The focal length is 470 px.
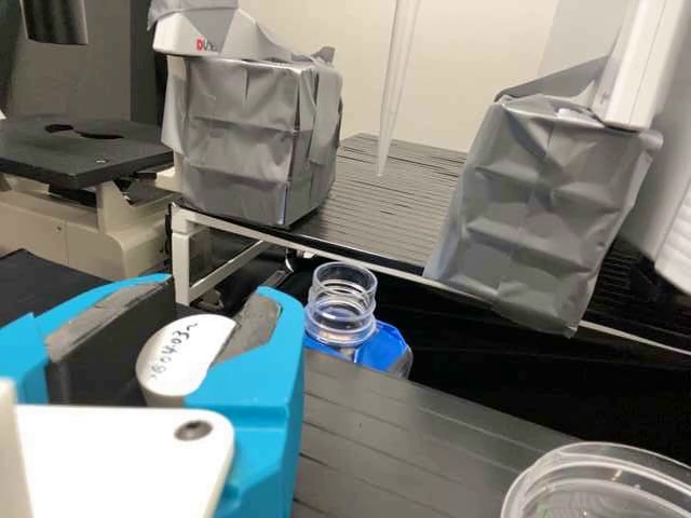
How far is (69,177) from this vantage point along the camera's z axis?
33.4 cm

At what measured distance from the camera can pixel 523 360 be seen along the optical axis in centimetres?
44.0

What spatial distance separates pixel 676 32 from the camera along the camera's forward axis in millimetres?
217

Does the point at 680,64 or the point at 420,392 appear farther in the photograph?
the point at 680,64

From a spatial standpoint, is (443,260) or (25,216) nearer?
(443,260)

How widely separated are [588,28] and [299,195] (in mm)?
272

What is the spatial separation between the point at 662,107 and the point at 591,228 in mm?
98

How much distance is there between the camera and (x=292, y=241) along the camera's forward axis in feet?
1.166

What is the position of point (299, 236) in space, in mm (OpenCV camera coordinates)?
(-34, -17, 352)

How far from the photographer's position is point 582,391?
17.00 inches

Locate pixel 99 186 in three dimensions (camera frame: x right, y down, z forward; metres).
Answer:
(-0.198, -0.060, 0.384)

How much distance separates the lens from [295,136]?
1.054 feet

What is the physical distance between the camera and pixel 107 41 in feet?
2.975

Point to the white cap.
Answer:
(186, 359)

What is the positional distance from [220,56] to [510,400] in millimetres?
396

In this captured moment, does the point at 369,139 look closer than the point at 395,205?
No

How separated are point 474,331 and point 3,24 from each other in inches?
37.13

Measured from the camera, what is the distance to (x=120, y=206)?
408mm
